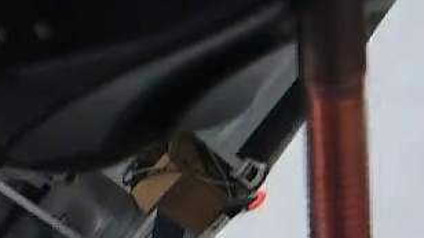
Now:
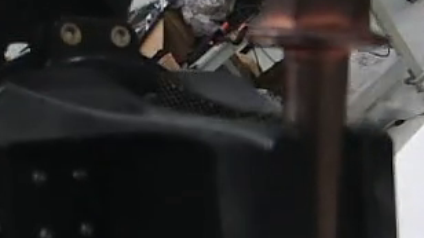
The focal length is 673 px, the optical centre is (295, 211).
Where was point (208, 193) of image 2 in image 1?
moved
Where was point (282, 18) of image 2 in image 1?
out of view
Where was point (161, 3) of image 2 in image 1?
out of view
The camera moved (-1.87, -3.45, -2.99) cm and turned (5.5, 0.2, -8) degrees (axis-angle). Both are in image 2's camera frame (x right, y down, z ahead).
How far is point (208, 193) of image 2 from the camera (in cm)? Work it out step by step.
Match in image 1: it moved, so can't triangulate
Depth by eye ≈ 11.0 cm
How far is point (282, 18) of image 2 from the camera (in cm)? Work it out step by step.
Match in image 1: out of view, so can't triangulate
Depth by eye ≈ 8.9 cm
